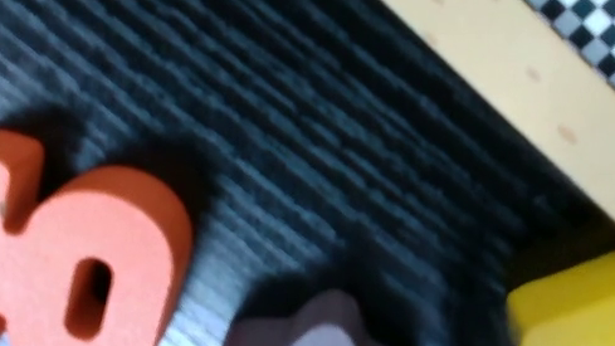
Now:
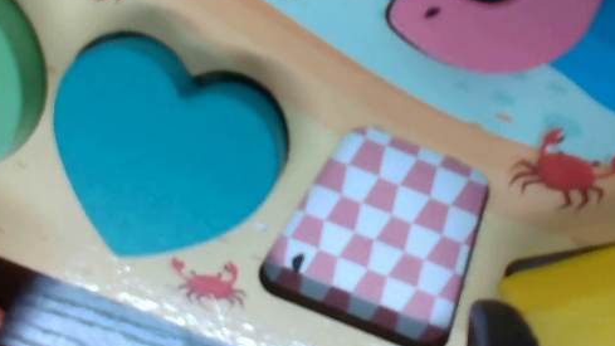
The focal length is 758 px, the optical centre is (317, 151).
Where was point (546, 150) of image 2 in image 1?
out of view
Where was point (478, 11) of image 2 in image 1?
out of view
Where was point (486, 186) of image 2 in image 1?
out of view
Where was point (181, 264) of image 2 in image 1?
out of view
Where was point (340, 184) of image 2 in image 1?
out of view
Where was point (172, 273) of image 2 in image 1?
out of view
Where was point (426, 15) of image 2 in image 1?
out of view
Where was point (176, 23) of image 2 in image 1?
out of view
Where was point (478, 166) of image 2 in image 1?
out of view
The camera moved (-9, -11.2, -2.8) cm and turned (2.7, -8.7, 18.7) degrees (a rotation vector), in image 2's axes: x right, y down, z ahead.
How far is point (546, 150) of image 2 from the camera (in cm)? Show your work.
In image 1: out of view, so can't triangulate
Depth ≈ 9.3 cm
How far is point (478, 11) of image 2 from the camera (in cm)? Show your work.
In image 1: out of view, so can't triangulate
Depth ≈ 8.6 cm
